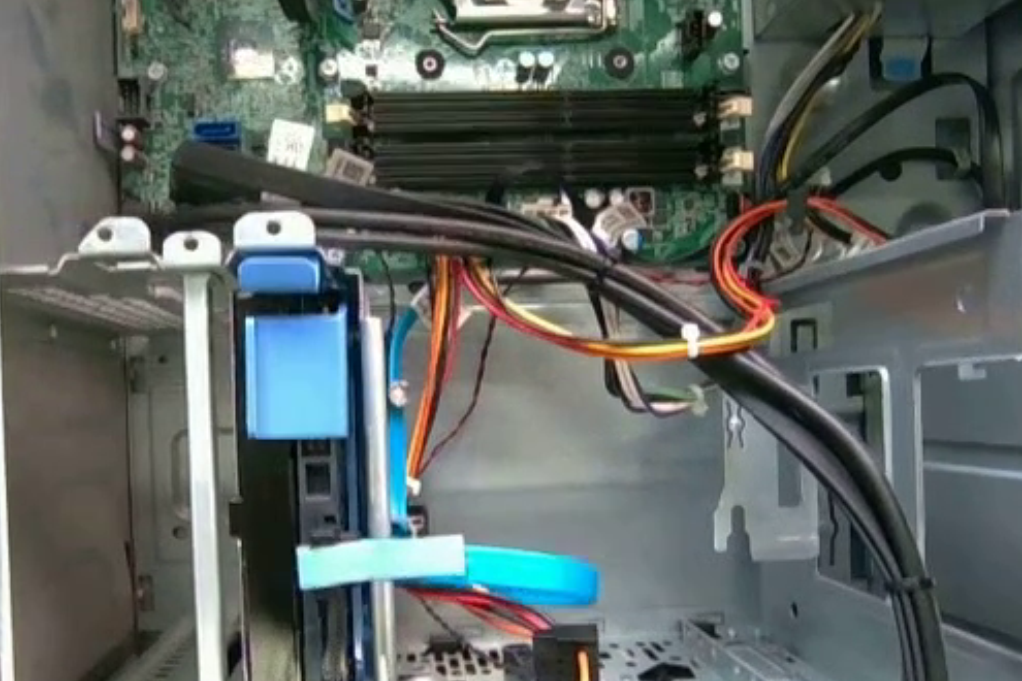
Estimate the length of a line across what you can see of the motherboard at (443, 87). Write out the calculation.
True size ~ 24.2 cm
Opposite edges: (120, 87), (740, 87)
Apparent size = 740 - 120 = 620 px
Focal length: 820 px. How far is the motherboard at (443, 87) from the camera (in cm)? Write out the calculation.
Distance from the camera = focal length * true size / apparent size = 820 * 24.2 / 620 = 32.0 cm
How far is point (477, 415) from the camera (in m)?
0.34
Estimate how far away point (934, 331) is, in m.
0.22
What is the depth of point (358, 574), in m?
0.17
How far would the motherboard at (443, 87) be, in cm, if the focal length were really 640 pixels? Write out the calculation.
Distance from the camera = focal length * true size / apparent size = 640 * 24.2 / 620 = 25.0 cm
